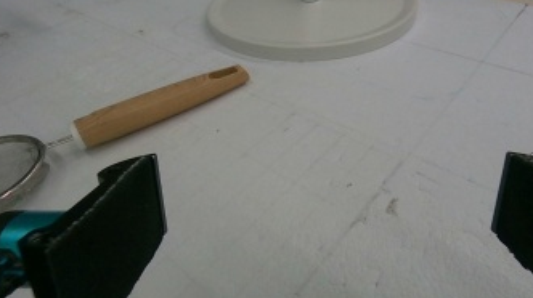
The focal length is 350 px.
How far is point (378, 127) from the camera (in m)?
0.22
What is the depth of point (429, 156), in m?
0.20
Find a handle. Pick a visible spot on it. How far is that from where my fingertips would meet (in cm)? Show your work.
Where the fingertips would meet: at (317, 172), depth ~ 11.2 cm
Handle: at (140, 111), depth ~ 22.3 cm
Ahead = object depth - fingertip depth = 22.3 - 11.2 = 11.1 cm
Right of the fingertips ~ -10.4 cm
Down from the fingertips ~ -3.2 cm
Total distance = sqrt(ahead**2 + right**2 + down**2) = sqrt(11.1**2 + (-10.4)**2 + (-3.2)**2) = 15.5 cm
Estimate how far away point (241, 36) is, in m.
0.30
